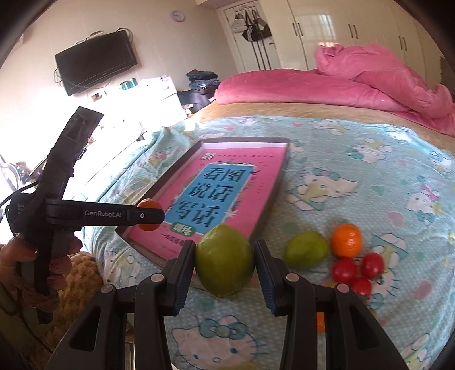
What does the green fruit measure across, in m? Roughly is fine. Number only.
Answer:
0.04
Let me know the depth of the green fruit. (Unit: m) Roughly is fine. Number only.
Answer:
0.10
